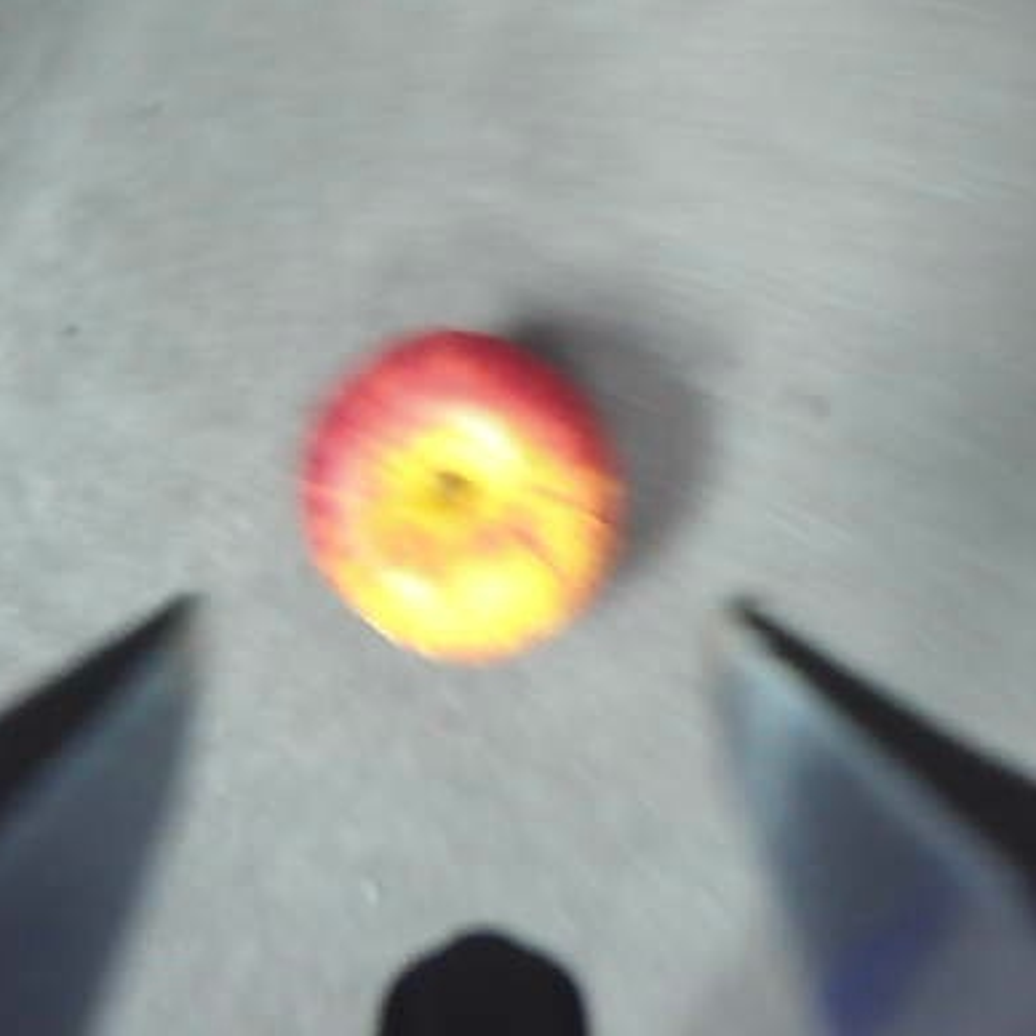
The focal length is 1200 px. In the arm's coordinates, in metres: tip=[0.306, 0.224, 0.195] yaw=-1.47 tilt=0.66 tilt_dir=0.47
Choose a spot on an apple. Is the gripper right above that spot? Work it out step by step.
Apple: at (463, 495)
Spot straight below the gripper: (658, 662)
Offset right in the picture ≈ -0.038 m
Offset up in the picture ≈ 0.036 m
Picture right, in the arm's axes = (cos(yaw), sin(yaw)) = (cos(-1.47), sin(-1.47)) = (0.101, -0.995)
Picture up, in the arm's axes = (-sin(yaw), cos(yaw)) = (0.995, 0.101)
Move = offset right · picture right + offset up · picture up = -0.038 · (0.101, -0.995) + 0.036 · (0.995, 0.101) = (0.032, 0.041) m
Goal = tip + move = (0.306, 0.224) + (0.032, 0.041) = (0.338, 0.265) m
Distance to move = √(0.032² + 0.041²) = 0.052 m
Lined up (within 0.02 m)? 0.052 ≥ 0.02, so no
